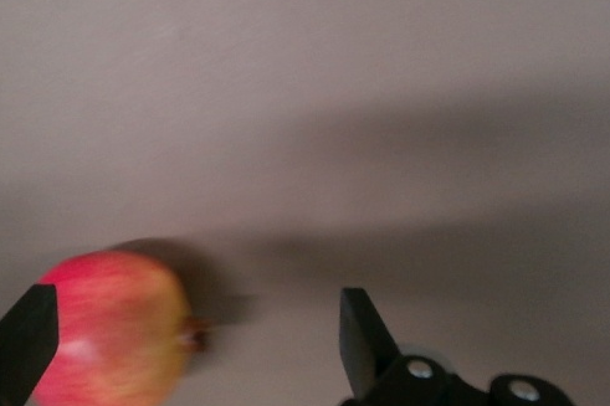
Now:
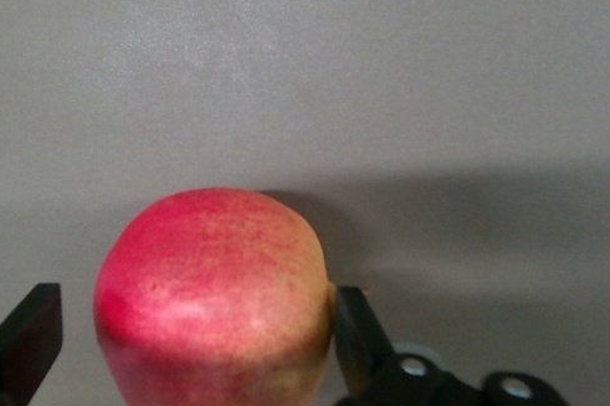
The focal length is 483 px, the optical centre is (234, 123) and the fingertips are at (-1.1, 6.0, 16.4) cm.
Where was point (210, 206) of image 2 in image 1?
[82, 272]
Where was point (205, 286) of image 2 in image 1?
[72, 335]
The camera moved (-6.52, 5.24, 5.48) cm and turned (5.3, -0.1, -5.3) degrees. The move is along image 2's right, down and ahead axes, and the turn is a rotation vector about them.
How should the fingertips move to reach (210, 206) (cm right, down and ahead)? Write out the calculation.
In image 1: (82, 272)
Lens distortion: small
With the camera's turn undone = (82, 272) rotated by (-5.3, 0.1, 5.3) degrees = (62, 307)
Disparity in x = 62 − 210 = -148 px
Pixels from centre = 62 − 234 = -172 px
Depth = (focal length × move right − pixels from centre × move ahead) / disparity = (483 × (-6.52) − (-172) × 5.48) / (-148) = (-3149.16 − (-942.56)) / (-148) = -2206.6 / (-148) = 14.9 cm
Right of the camera = (x − centre x) × depth / focal length = (210 − 234) × 14.9 / 483 = -0.7 cm
Down from the camera = (y − centre y) × depth / focal length = (206 − 123) × 14.9 / 483 = 2.6 cm
Offset = (right, down, depth) − fingertips = (-0.7, 2.6, 14.9) − (-1.1, 6.0, 16.4) = (0.4, -3.4, -1.5) cm
If I closed now, would that point be between the fingertips? no
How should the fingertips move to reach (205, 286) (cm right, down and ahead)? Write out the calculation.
In image 1: (72, 335)
Lens distortion: small
With the camera's turn undone = (72, 335) rotated by (-5.3, 0.1, 5.3) degrees = (44, 374)
Disparity in x = 44 − 205 = -161 px
Pixels from centre = 44 − 234 = -190 px
Depth = (focal length × move right − pixels from centre × move ahead) / disparity = (483 × (-6.52) − (-190) × 5.48) / (-161) = (-3149.16 − (-1041.2)) / (-161) = -2107.96 / (-161) = 13.1 cm
Right of the camera = (x − centre x) × depth / focal length = (205 − 234) × 13.1 / 483 = -0.8 cm
Down from the camera = (y − centre y) × depth / focal length = (286 − 123) × 13.1 / 483 = 4.4 cm
Offset = (right, down, depth) − fingertips = (-0.8, 4.4, 13.1) − (-1.1, 6.0, 16.4) = (0.3, -1.6, -3.3) cm
If I closed now, would that point be between the fingertips? no
